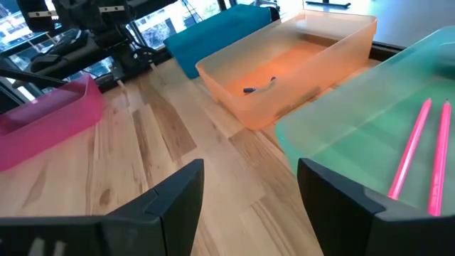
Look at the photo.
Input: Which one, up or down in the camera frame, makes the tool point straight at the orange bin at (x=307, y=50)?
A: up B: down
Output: A
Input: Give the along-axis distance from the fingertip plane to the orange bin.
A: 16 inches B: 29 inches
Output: A
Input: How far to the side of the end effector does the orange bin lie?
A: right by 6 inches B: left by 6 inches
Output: A
